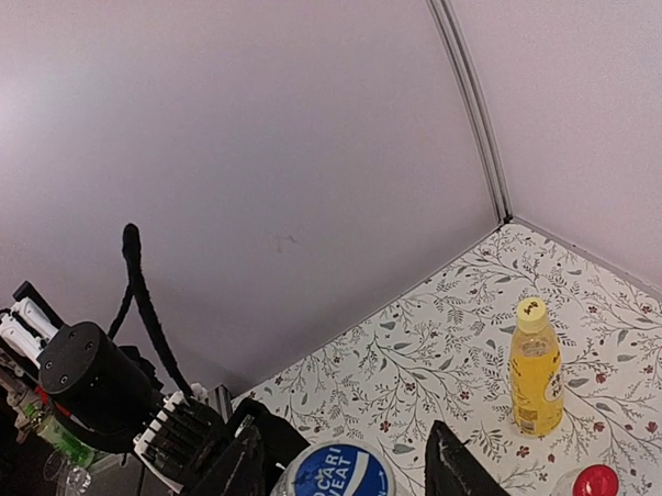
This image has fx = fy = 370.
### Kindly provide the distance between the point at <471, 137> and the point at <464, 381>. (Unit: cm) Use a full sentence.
Between the point at <471, 137> and the point at <464, 381>, the distance is 48.0 cm.

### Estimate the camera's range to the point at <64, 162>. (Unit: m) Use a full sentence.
Along the camera's viewing axis, the point at <64, 162> is 0.489 m out.

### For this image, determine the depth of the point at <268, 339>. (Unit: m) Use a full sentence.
From where the picture was taken, the point at <268, 339> is about 0.739 m away.

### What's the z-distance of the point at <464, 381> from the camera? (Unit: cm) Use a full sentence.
The point at <464, 381> sits 51.3 cm from the camera.

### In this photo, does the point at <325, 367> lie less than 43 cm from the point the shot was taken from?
no

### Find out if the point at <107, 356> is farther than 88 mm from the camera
yes

